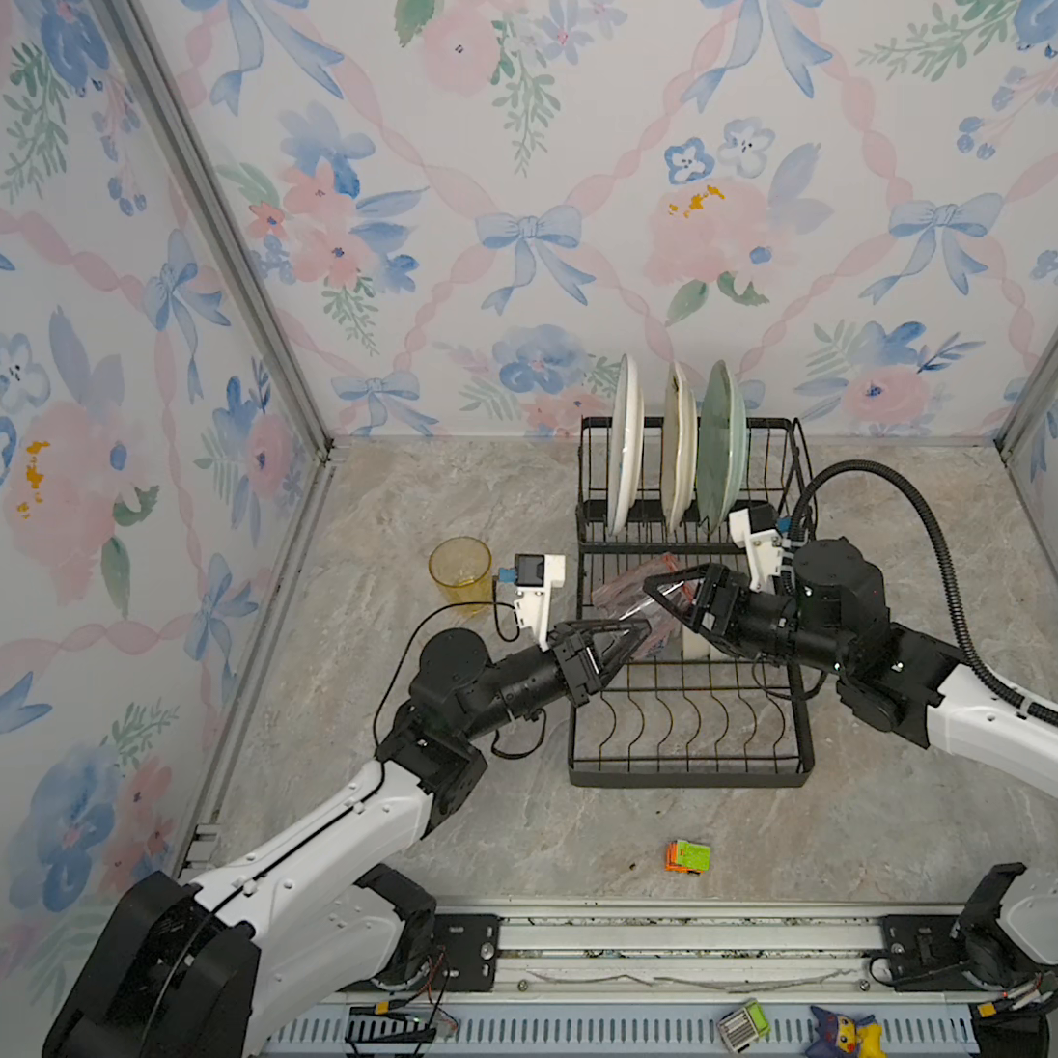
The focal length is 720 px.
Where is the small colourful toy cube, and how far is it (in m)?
(681, 855), 0.793 m
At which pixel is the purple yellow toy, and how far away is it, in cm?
(866, 1031), 69.2 cm
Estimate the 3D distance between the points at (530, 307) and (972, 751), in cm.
81.8
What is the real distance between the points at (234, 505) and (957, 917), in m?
1.006
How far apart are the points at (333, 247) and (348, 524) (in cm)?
40.5
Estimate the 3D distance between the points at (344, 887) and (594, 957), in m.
0.355
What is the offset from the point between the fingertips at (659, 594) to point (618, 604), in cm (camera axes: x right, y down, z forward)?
-4.3, 1.1, 0.0
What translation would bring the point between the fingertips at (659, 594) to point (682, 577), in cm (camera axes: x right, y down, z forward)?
1.9, -2.2, -5.7
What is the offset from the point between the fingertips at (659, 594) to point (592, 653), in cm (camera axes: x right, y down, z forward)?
-6.7, 5.0, -6.1
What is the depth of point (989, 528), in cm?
112.1
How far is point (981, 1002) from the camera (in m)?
0.730
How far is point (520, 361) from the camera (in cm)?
114.5
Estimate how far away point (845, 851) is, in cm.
82.3
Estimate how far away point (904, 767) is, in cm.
88.4
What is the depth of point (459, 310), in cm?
107.0
